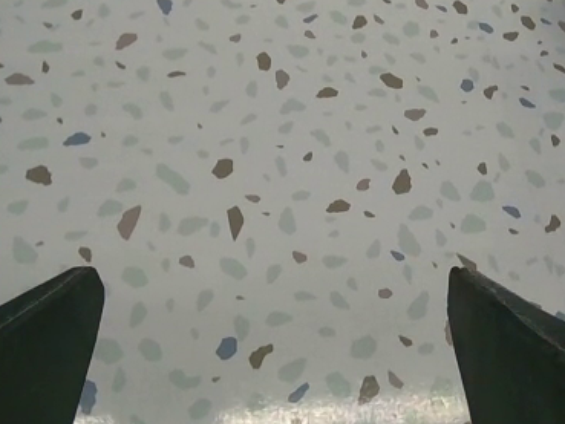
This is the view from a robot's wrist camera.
Operator: Give me the range from the camera to pixel (562, 23). (Unit: cm) Tell me briefly.
Robot: The range from the camera to pixel (562, 23) is 58.1 centimetres.
Operator: Let me know the depth of pixel (418, 49). (Unit: cm) Answer in a sentence.
Robot: The distance from the camera to pixel (418, 49) comes out to 53.6 centimetres.
Operator: Report the point-to-point distance between pixel (418, 49) and pixel (100, 19). (Unit: cm) Tell me briefly.
Robot: From pixel (418, 49) to pixel (100, 19) it is 28.2 centimetres.
